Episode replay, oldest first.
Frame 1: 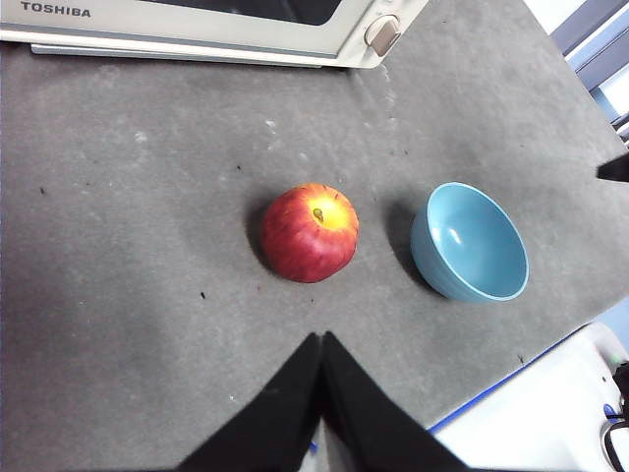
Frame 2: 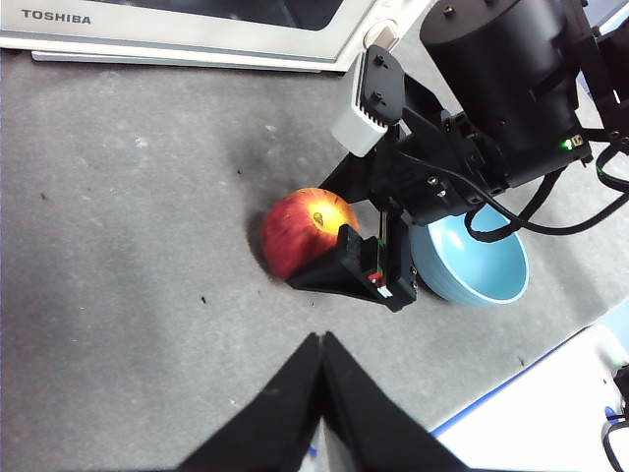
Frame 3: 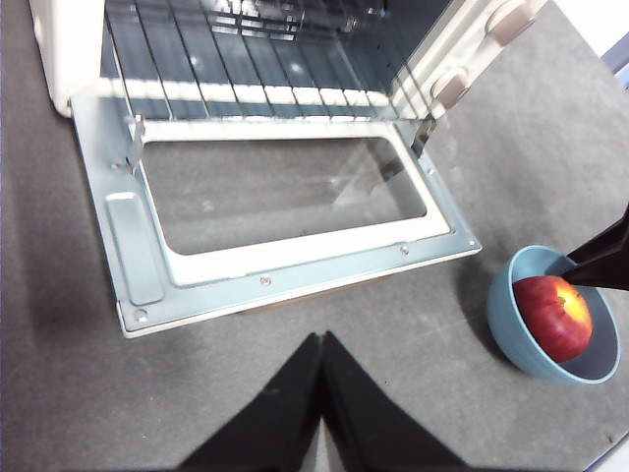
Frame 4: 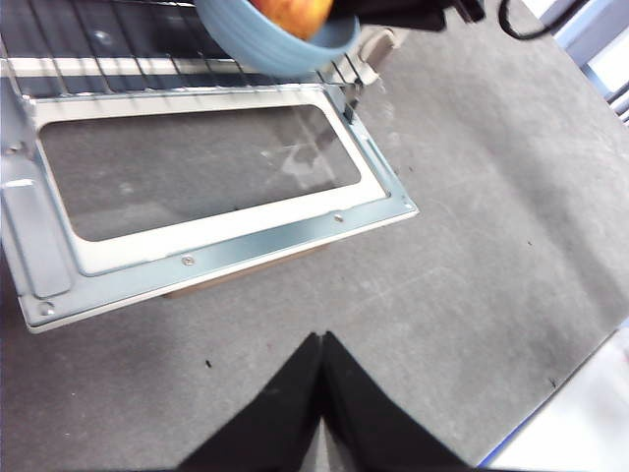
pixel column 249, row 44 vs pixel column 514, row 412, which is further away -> Pixel column 514, row 412.
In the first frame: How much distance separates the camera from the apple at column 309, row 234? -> About 316 millimeters.
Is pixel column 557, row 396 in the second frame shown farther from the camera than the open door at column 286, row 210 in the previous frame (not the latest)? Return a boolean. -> True
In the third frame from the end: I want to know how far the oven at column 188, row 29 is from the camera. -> About 361 millimeters.
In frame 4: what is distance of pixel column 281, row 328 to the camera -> About 323 millimeters.
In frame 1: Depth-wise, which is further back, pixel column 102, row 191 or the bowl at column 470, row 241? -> The bowl at column 470, row 241.
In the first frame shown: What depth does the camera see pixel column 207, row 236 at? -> About 342 millimeters.
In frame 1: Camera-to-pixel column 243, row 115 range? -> About 419 millimeters.
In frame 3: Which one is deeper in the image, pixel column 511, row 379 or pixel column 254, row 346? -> Pixel column 511, row 379.
